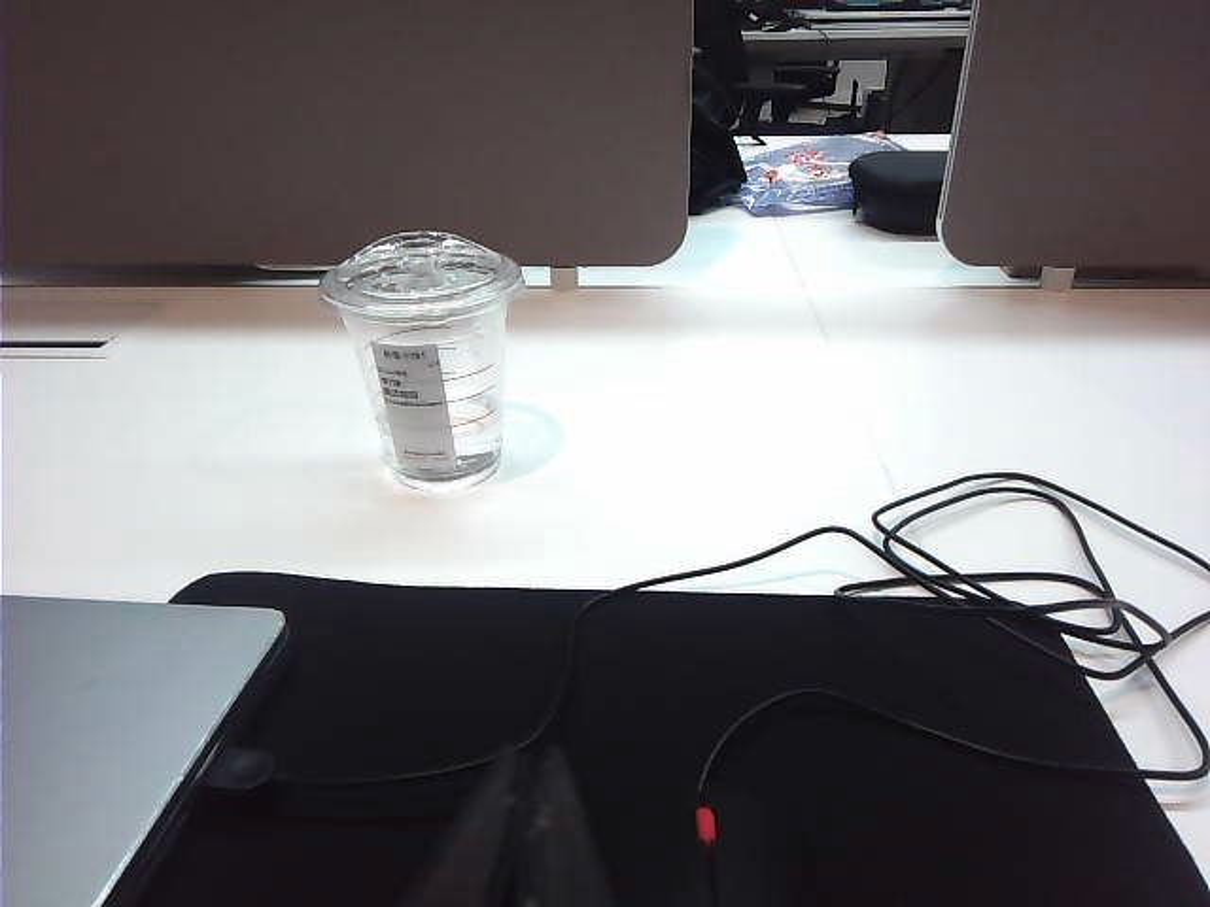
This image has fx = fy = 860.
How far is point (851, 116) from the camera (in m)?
2.582
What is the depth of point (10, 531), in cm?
42.5
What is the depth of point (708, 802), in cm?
27.2
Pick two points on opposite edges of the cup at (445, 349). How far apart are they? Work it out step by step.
True size ≈ 13.3 cm
Opposite edges: (401, 233), (493, 472)
Apparent size = √((493 - 401)² + (472 - 233)²) = 256 px
